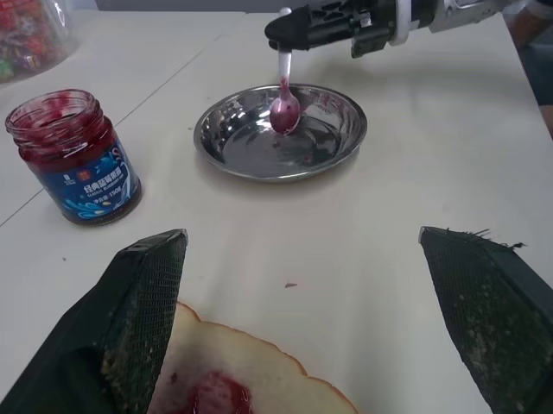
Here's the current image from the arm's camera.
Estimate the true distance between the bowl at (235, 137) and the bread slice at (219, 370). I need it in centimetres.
20.2

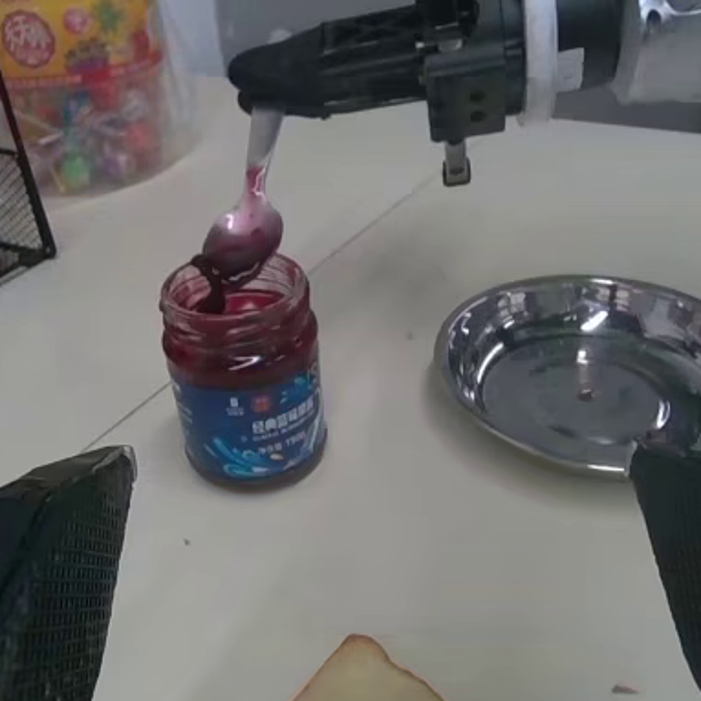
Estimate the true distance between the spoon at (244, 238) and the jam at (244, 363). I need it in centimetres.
4.5

